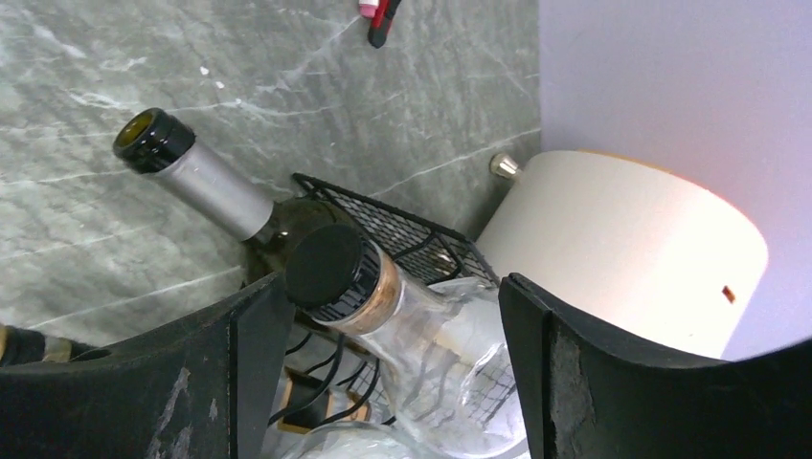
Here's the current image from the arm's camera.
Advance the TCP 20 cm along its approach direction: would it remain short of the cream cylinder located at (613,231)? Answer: No.
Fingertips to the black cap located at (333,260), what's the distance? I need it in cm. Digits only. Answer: 3.7
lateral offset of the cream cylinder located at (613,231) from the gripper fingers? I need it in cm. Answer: right: 16.1
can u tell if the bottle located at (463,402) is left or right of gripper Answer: right
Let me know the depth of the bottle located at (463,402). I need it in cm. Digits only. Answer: 19.7
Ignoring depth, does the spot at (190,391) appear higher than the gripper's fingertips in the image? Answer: No.
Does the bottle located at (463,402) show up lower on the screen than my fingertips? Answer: Yes.
